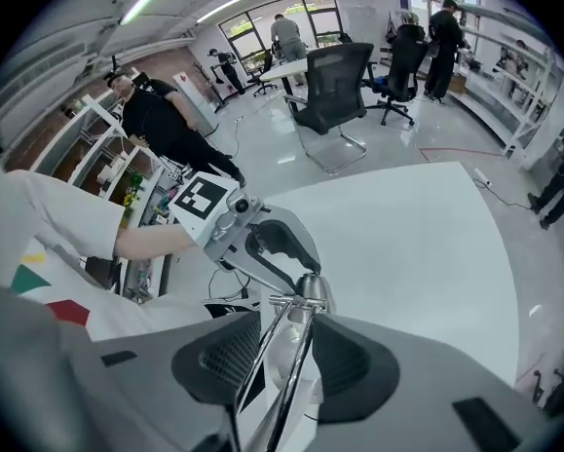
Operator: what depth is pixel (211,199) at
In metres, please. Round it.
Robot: 0.17
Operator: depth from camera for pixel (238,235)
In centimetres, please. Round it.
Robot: 18
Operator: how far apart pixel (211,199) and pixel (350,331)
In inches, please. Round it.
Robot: 7
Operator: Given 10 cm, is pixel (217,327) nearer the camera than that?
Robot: yes
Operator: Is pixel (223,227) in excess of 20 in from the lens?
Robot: no
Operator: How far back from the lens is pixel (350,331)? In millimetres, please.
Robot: 64
